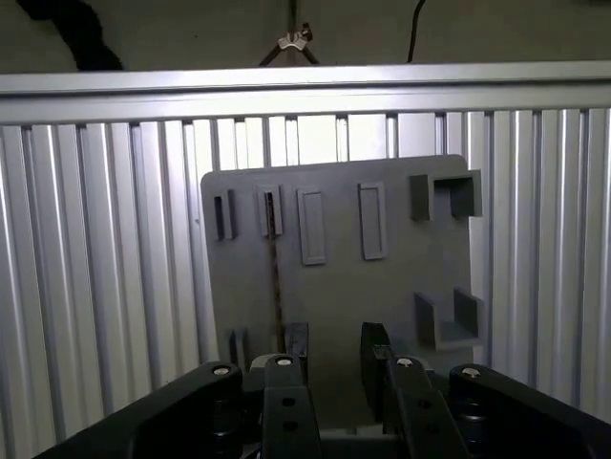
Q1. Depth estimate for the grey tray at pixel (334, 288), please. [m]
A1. 0.296 m.

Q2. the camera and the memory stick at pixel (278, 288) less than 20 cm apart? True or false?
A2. False.

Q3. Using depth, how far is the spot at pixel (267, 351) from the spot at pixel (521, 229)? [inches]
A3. 9.0 in.

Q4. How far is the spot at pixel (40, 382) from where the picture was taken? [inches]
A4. 11.7 in.

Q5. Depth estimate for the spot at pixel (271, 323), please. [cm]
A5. 29.5 cm.

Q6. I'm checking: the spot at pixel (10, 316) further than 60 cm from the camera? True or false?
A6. False.

